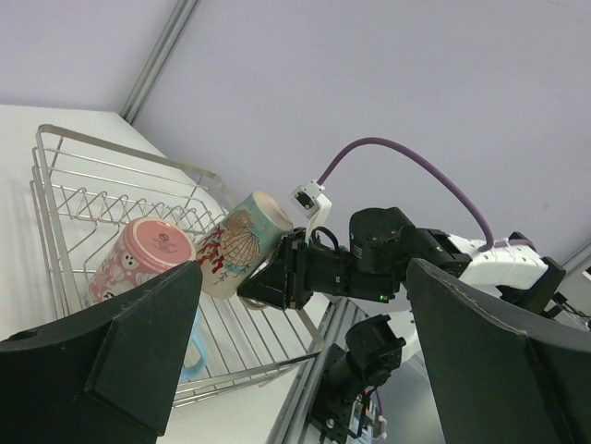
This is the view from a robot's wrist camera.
Query: Should the robot move its gripper left or right to get away from the mug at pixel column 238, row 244?
1. left
2. right
Result: 2. right
Query: is the pink cup left of your jaws?
1. No
2. Yes
Result: 2. Yes
